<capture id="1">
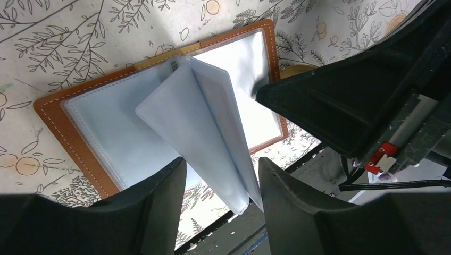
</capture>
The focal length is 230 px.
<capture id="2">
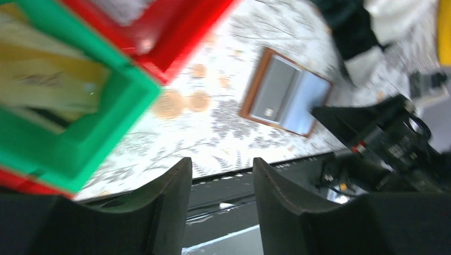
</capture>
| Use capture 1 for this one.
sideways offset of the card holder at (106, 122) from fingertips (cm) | left: 7.5 |
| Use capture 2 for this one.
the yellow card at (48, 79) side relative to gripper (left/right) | left |
